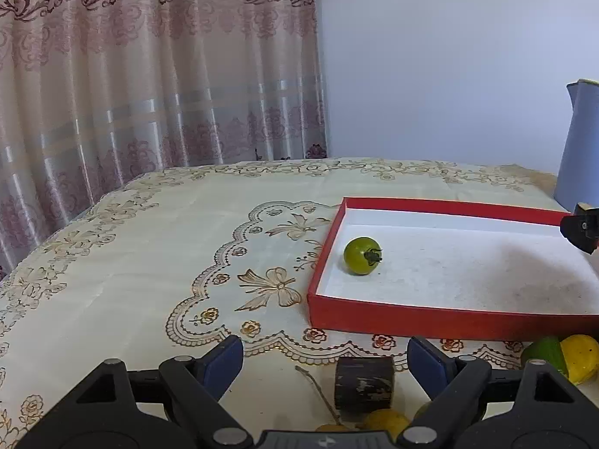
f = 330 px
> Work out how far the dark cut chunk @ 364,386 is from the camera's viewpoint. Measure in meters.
approximately 0.170 meters
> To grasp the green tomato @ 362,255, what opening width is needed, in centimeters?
approximately 3.4 centimeters
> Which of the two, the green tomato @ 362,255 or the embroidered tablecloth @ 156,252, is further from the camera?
the embroidered tablecloth
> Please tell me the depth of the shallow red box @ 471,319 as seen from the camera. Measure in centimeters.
approximately 21.1 centimeters
